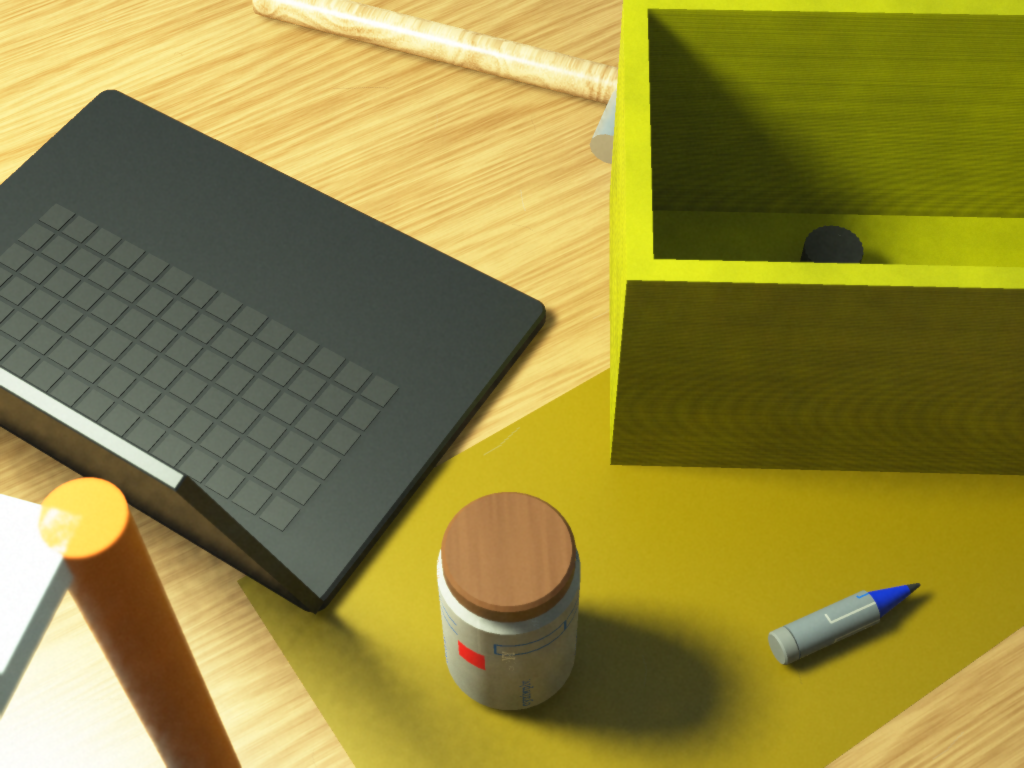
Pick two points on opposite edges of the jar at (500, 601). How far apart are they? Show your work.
Physical size ~ 6.4 cm
Edge pixels: (440, 601), (578, 601)
Apparent size = 578 - 440 = 138 px
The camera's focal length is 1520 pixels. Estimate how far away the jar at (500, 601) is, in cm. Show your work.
Distance = focal length * physical size / apparent size = 1520 * 6.4 / 138 = 70.5 cm
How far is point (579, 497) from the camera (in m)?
0.85
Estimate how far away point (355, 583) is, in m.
0.82
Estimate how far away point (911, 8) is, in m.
0.83
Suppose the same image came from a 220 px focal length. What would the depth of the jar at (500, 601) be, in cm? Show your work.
Distance = focal length * physical size / apparent size = 220 * 6.4 / 138 = 10.2 cm
